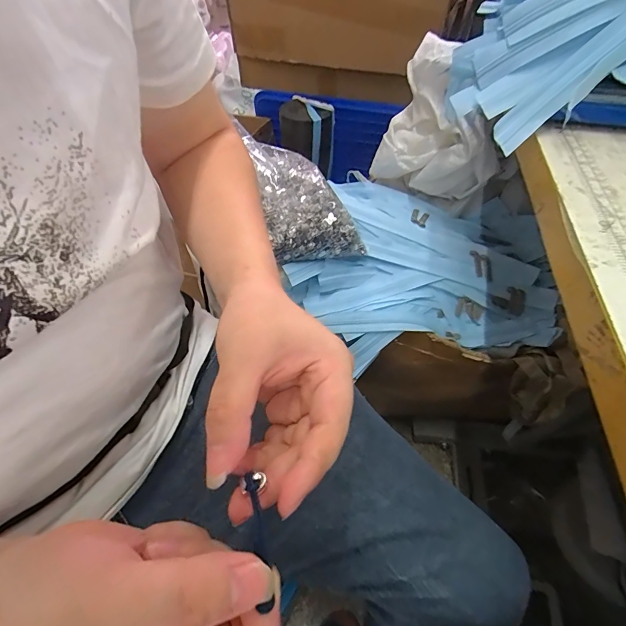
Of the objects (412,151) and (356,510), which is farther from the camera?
(412,151)

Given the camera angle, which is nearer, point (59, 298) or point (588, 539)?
point (59, 298)

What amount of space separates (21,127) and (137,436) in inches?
8.53

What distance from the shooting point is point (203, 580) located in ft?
0.47

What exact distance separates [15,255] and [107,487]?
0.17 m

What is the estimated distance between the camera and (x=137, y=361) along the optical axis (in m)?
0.27

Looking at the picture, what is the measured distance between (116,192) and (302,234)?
0.30 metres

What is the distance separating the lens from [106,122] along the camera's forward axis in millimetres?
216

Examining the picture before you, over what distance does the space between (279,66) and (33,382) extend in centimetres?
97.2

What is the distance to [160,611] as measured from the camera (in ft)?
0.45

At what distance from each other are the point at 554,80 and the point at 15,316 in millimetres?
473

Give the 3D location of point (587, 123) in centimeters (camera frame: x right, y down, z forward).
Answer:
(27.3, -18.9, 36.9)

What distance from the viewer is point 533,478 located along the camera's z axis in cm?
81.0

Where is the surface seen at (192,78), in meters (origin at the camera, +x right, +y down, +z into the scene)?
(-0.095, -0.186, 0.293)

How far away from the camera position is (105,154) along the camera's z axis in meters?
0.22

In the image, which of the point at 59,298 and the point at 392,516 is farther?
the point at 392,516

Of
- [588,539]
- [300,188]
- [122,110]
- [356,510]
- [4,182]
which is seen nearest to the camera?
[4,182]

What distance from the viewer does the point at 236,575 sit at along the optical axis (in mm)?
147

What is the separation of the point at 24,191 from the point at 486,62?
42.2 cm

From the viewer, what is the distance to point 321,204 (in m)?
0.53

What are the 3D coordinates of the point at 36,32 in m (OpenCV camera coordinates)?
(-0.128, -0.130, 0.171)

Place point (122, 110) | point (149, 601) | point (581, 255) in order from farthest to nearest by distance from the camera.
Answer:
point (581, 255) > point (122, 110) > point (149, 601)

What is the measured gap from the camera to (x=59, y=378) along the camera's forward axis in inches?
8.98
